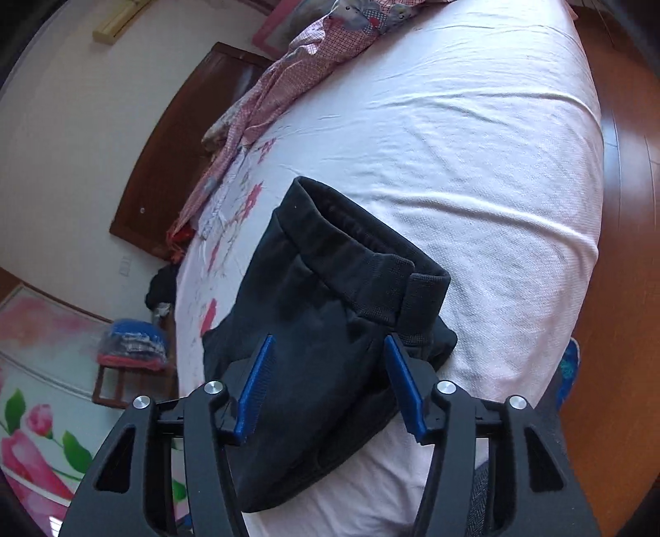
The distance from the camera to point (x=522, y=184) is 15.3cm.
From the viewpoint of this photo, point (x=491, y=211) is 17.1cm away.
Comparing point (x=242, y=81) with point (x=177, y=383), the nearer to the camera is point (x=177, y=383).
